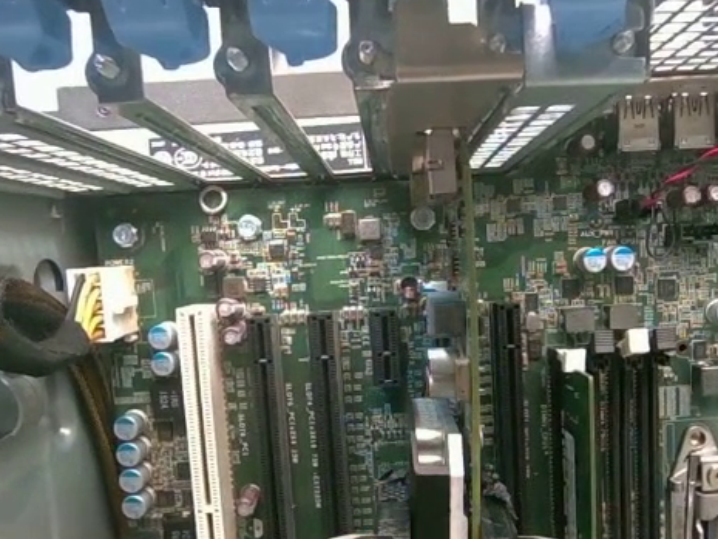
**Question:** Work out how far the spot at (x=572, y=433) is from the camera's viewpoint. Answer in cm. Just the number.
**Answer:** 18.6

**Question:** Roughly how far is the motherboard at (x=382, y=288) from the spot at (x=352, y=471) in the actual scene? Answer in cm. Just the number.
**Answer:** 6.5

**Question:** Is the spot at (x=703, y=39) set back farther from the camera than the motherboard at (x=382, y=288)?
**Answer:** No

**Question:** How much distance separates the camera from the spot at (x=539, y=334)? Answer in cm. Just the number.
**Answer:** 20.5

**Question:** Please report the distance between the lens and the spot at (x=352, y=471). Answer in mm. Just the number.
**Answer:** 209

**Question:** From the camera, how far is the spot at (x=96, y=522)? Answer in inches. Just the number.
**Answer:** 8.1

